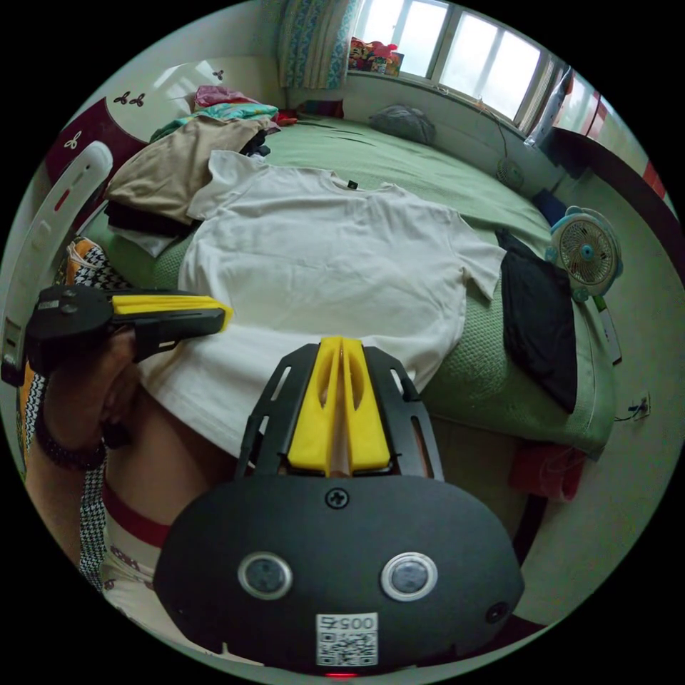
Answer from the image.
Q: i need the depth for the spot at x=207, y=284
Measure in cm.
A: 28.3 cm
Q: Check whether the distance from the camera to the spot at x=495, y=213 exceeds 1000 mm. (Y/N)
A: N
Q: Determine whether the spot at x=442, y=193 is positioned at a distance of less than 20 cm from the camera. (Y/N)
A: N
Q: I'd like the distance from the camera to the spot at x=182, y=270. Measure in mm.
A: 290 mm
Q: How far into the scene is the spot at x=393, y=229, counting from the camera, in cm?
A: 35.4 cm
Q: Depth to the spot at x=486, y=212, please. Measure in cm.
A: 48.4 cm
